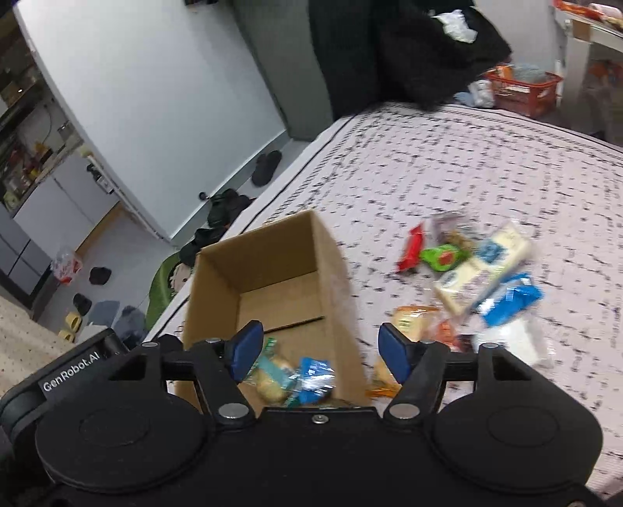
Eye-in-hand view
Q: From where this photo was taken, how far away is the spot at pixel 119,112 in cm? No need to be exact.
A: 85cm
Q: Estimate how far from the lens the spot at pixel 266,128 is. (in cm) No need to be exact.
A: 144cm
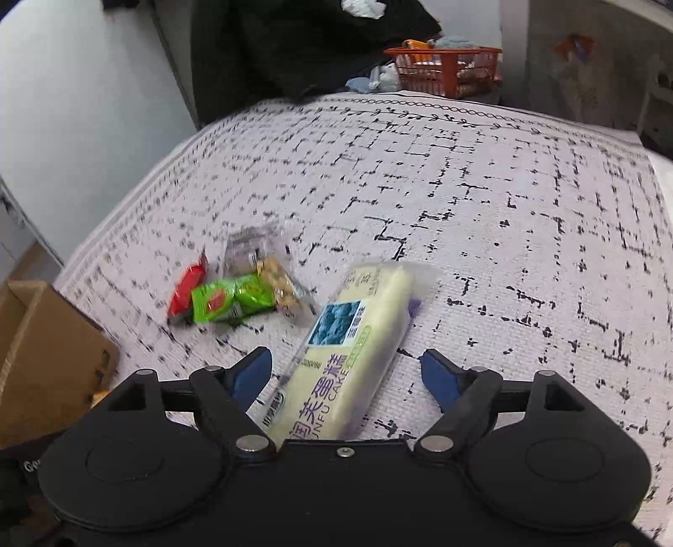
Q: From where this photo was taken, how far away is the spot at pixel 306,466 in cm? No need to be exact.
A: 5cm
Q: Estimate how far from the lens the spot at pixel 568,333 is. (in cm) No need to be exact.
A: 14cm
